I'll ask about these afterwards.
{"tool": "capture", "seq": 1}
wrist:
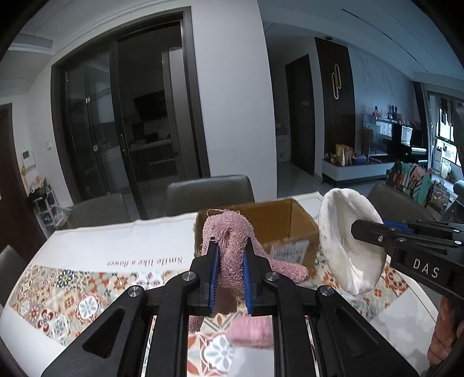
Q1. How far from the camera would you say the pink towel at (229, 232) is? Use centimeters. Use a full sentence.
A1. In camera coordinates, the pink towel at (229, 232) has a depth of 11.6 centimeters.

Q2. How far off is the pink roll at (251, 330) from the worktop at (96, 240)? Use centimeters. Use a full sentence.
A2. The segment joining the worktop at (96, 240) and the pink roll at (251, 330) has a length of 67.1 centimeters.

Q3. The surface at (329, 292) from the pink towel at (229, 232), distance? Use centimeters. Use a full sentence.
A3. Between the surface at (329, 292) and the pink towel at (229, 232), the distance is 7.3 centimeters.

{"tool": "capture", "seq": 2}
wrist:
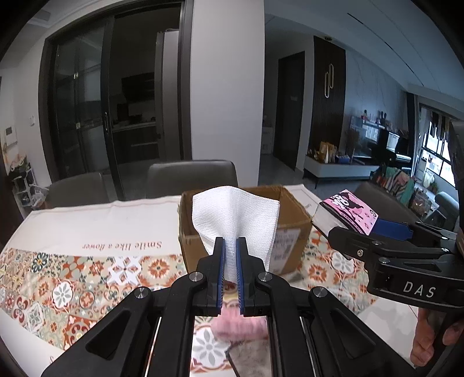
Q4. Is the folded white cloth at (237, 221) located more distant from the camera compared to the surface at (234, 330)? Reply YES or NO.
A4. NO

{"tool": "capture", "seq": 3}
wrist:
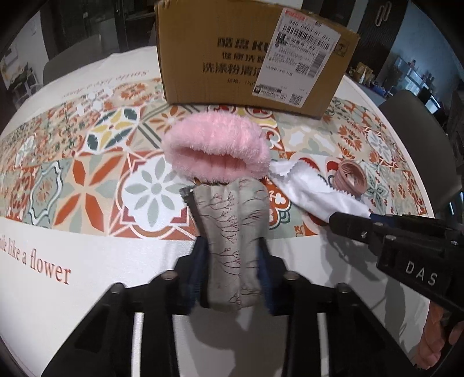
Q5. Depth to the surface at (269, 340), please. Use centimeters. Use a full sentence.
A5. Measured from the camera, the surface at (269, 340) is 10.5 centimeters away.

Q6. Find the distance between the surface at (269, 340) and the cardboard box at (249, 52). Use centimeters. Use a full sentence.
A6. The distance of the surface at (269, 340) from the cardboard box at (249, 52) is about 27.4 centimeters.

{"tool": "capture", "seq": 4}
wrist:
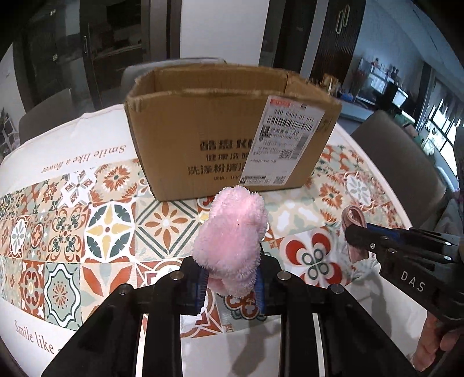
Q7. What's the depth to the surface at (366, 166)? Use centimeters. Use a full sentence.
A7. Looking through the camera, the surface at (366, 166) is about 35.1 centimeters away.

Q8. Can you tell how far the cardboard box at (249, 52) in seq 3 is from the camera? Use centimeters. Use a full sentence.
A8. The image puts the cardboard box at (249, 52) in seq 3 at a depth of 14.6 centimeters.

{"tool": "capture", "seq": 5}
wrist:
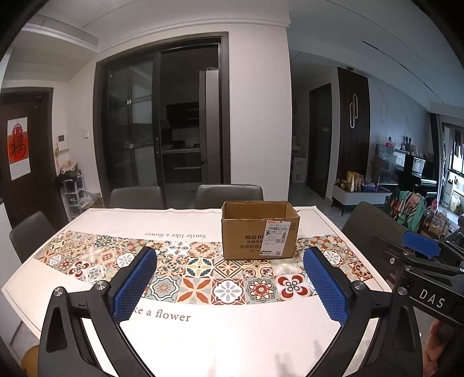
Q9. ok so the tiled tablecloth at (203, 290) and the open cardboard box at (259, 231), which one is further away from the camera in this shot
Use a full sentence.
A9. Out of the tiled tablecloth at (203, 290) and the open cardboard box at (259, 231), the one further from the camera is the open cardboard box.

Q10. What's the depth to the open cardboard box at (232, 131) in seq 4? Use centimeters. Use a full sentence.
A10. The open cardboard box at (232, 131) in seq 4 appears at a camera distance of 16.5 centimeters.

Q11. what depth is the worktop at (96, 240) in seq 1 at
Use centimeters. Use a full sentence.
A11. Measured from the camera, the worktop at (96, 240) in seq 1 is 56.2 centimeters away.

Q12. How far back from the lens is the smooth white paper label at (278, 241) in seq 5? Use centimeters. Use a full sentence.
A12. The smooth white paper label at (278, 241) in seq 5 is at a depth of 51.8 centimeters.

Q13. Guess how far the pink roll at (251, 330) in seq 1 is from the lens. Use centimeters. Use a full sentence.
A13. The depth at the pink roll at (251, 330) in seq 1 is 23.2 centimeters.

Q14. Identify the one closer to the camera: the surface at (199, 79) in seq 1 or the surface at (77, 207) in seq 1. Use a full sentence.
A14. For the surface at (199, 79) in seq 1 versus the surface at (77, 207) in seq 1, closer to the camera is the surface at (77, 207) in seq 1.

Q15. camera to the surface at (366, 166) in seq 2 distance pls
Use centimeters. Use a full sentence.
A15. As far as I can tell, the surface at (366, 166) in seq 2 is 229.8 centimeters from the camera.

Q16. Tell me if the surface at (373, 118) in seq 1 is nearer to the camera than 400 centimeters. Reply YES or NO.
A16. YES

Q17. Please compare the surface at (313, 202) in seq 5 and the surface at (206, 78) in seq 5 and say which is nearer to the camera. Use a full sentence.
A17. Measured from the camera, the closer of the surface at (313, 202) in seq 5 and the surface at (206, 78) in seq 5 is the surface at (206, 78) in seq 5.

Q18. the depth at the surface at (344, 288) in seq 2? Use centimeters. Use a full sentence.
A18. The z-distance from the camera to the surface at (344, 288) in seq 2 is 30.5 centimeters.

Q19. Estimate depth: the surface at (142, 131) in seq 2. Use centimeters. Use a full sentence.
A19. Along the camera's viewing axis, the surface at (142, 131) in seq 2 is 282.8 centimeters out.

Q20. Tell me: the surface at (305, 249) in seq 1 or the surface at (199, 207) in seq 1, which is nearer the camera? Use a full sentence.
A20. Looking at the surface at (305, 249) in seq 1 and the surface at (199, 207) in seq 1, the camera sits closer to the surface at (305, 249) in seq 1.

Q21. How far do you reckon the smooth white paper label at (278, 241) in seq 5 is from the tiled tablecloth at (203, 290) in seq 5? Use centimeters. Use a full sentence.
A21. The distance separating the smooth white paper label at (278, 241) in seq 5 and the tiled tablecloth at (203, 290) in seq 5 is roughly 26.2 centimeters.

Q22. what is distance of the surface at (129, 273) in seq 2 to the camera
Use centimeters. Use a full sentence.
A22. The surface at (129, 273) in seq 2 appears at a camera distance of 34.1 centimeters.

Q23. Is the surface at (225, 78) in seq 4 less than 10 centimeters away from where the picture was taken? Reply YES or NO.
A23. NO

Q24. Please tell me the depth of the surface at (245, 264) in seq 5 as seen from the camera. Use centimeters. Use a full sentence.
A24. The surface at (245, 264) in seq 5 is at a depth of 53.0 centimeters.

